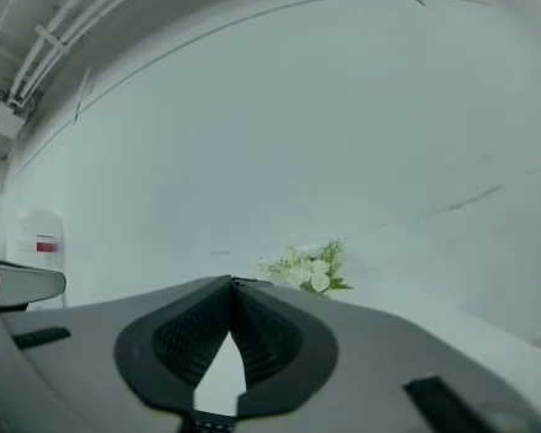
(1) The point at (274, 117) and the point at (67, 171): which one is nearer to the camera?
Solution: That's the point at (274, 117).
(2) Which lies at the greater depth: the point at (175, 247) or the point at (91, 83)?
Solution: My answer is the point at (91, 83).
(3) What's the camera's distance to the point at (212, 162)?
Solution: I'd say 24.2 inches.
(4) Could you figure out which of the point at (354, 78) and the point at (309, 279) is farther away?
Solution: Probably the point at (354, 78).
